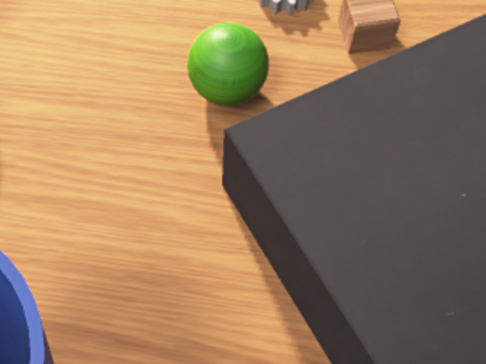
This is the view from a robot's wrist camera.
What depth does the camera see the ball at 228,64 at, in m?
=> 0.298 meters
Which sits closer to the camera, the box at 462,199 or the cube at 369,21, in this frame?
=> the box
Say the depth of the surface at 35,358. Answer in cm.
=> 15.1 centimeters
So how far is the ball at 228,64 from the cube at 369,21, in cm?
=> 7.2 centimeters
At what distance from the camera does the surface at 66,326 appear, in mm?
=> 272 millimeters
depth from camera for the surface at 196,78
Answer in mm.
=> 306 millimeters
